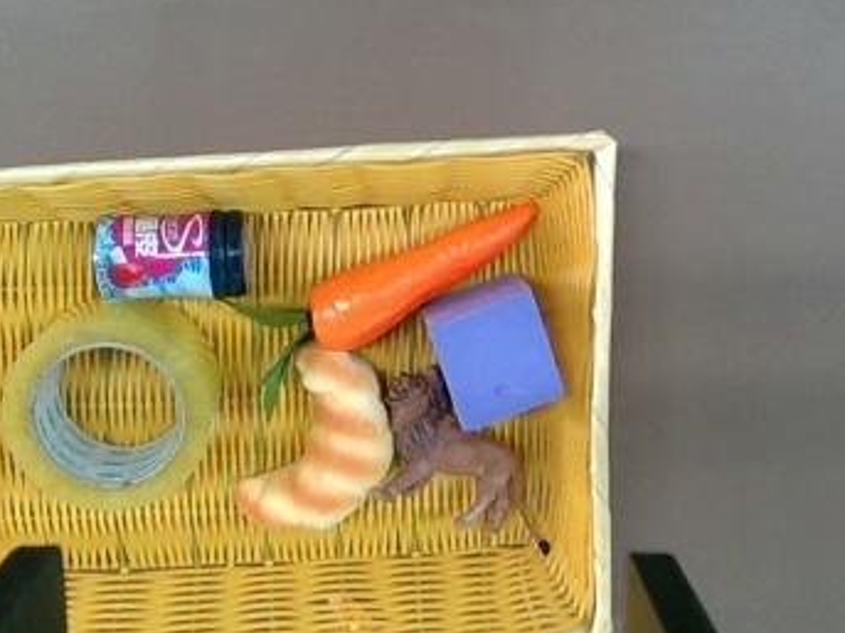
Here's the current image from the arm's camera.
<question>For this image, determine the depth of the brown toy at (429, 439). Use millimeters. A rough figure will do. Return JSON.</question>
<answer>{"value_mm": 550}</answer>
<question>is the pink-labelled can thinner than 30 mm across
Return JSON.</question>
<answer>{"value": false}</answer>
<question>Estimate the distance from the camera to the tape. Use millimeters. A rough figure will do. Return JSON.</question>
<answer>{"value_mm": 526}</answer>
<question>Looking at this photo, what's the depth of the yellow basket? Use millimeters. A rough figure will do. Return JSON.</question>
<answer>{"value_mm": 565}</answer>
<question>Tell me the width of the tape in the real world. Use millimeters. A rough figure will do. Return JSON.</question>
<answer>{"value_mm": 113}</answer>
<question>how long is the thing, the pink-labelled can
Use millimeters. A rough figure will do. Return JSON.</question>
<answer>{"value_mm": 78}</answer>
<question>With the gripper opened to 100 mm, will the purple block fit between the fingers? Return JSON.</question>
<answer>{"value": true}</answer>
